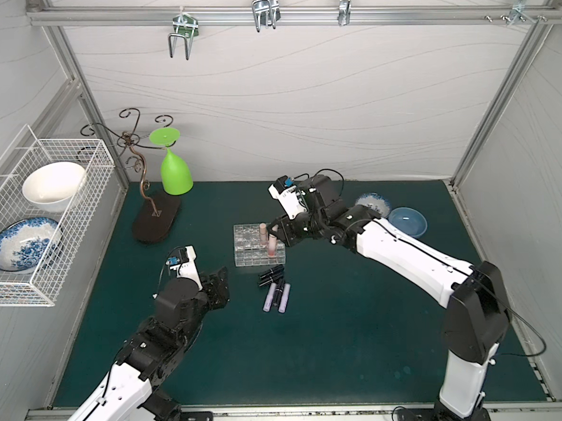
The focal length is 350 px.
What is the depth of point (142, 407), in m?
0.643
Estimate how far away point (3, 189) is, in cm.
67.0
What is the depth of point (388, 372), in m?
0.830
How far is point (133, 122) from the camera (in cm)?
94.1
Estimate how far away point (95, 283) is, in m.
0.982
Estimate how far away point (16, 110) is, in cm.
75.2
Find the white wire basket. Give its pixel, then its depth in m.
(14, 239), 0.648 m
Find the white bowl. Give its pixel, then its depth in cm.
(52, 191), 74.7 cm
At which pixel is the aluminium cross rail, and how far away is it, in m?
(554, 12), 0.809 m
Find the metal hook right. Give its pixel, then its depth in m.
(517, 9), 0.788 m
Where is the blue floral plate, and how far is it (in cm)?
(22, 244), 65.6 cm
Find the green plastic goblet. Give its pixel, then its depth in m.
(176, 179), 0.936 m
